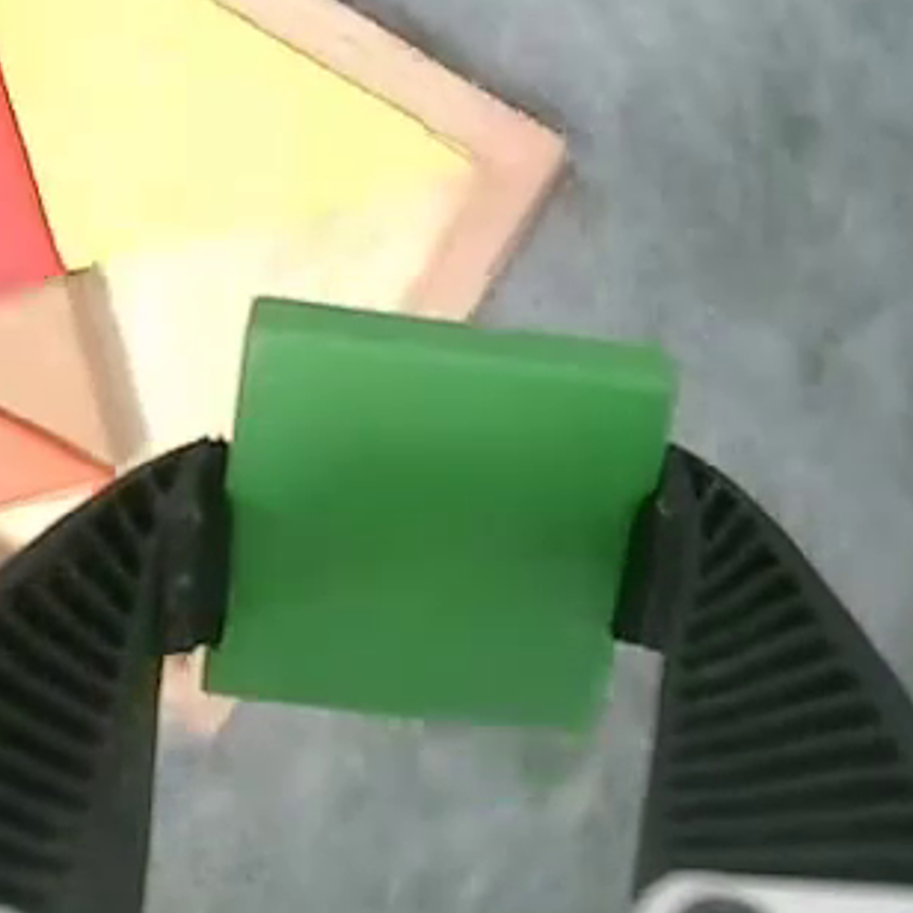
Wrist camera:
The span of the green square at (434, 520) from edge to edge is 3.9 cm.
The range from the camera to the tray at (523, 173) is 22.9 cm.
